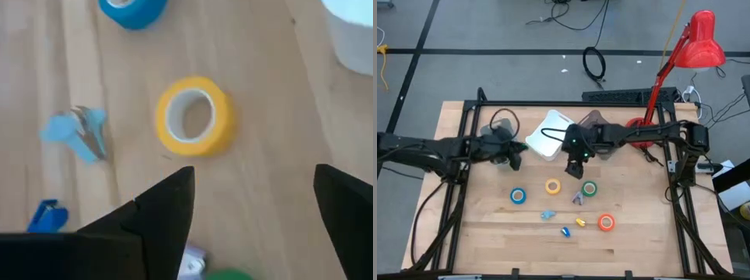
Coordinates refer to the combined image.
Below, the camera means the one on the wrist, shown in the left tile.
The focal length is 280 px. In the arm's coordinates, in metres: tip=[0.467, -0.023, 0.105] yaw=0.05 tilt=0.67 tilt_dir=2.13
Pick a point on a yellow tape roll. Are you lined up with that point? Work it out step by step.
Yellow tape roll: pixel (194, 116)
Going straight down, the gripper lands at: (292, 182)
Gap right in the image ~ -0.078 m
Gap up in the image ~ 0.055 m
Image right, in the arm's axes = (cos(yaw), sin(yaw)) = (cos(0.05), sin(0.05)) = (0.999, 0.050)
Image up, in the arm's axes = (-sin(yaw), cos(yaw)) = (-0.050, 0.999)
Move = gap right * image right + gap up * image up = -0.078 * (0.999, 0.050) + 0.055 * (-0.050, 0.999) = (-0.081, 0.051) m
New position = tip + move = (0.467, -0.023) + (-0.081, 0.051) = (0.386, 0.028) m
Length of the move = sqrt((-0.081)**2 + 0.051**2) = 0.096 m
Lined up (within 0.02 m)? 0.096 >= 0.02, so no
